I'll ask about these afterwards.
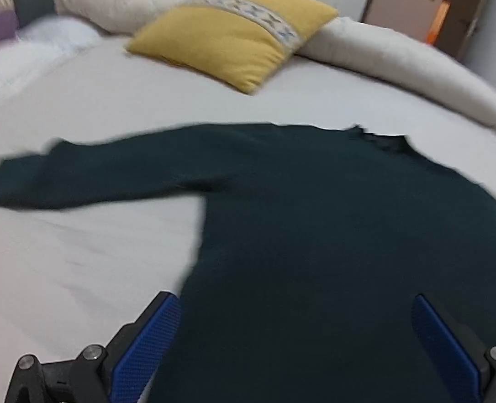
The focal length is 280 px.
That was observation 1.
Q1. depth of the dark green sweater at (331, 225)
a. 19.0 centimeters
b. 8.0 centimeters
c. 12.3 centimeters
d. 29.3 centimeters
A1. d

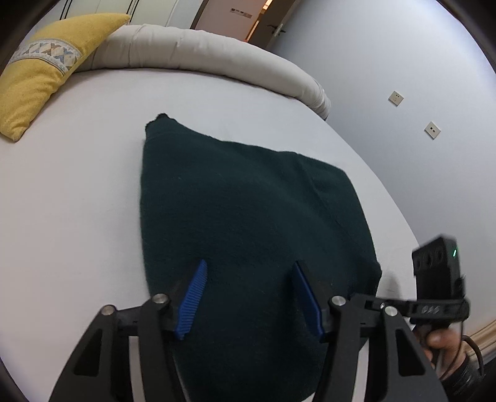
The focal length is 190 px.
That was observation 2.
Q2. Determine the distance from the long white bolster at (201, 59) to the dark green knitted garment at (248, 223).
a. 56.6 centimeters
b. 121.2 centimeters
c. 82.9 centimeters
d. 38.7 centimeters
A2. a

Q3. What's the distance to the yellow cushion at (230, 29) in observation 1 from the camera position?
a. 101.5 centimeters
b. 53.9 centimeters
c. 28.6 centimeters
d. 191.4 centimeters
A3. b

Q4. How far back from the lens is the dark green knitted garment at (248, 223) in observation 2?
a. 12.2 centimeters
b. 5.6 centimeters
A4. a

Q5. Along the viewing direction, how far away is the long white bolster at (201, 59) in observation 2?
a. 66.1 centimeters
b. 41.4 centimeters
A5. b

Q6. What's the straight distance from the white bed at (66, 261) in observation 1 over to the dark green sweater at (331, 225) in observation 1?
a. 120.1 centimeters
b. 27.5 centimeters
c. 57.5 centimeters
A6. b

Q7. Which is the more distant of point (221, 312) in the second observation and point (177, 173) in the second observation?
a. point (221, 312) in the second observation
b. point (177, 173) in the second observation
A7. b

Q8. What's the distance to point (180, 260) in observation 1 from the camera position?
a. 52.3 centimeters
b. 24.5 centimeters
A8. b

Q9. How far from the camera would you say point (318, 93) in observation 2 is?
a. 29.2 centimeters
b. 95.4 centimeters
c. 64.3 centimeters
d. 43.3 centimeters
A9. c

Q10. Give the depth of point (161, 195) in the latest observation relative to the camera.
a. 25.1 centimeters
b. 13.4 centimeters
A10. b

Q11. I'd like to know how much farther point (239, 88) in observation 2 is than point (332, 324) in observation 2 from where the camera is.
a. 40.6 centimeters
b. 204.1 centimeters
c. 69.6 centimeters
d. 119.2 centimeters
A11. a

